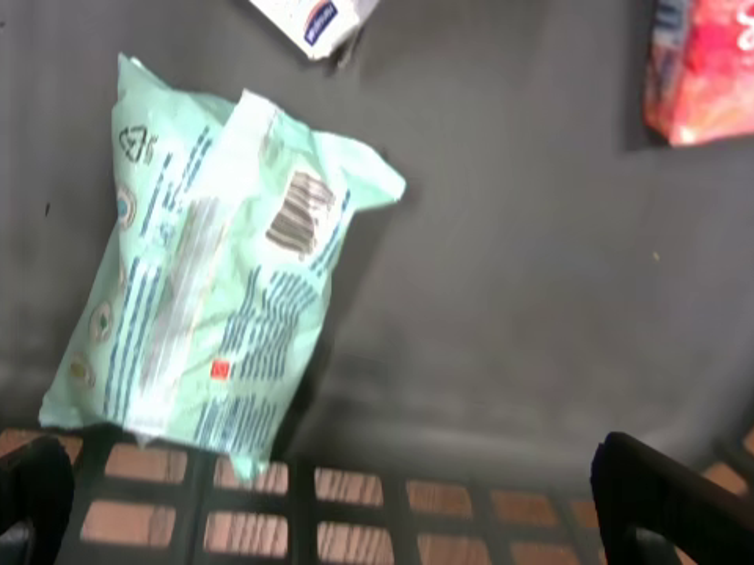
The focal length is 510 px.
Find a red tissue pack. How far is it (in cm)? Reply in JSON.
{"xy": [740, 79], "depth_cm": 14.5}
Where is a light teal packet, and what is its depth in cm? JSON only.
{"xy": [245, 187], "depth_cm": 13.2}
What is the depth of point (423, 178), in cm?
16.6
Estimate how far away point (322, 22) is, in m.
0.134
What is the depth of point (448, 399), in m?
0.200
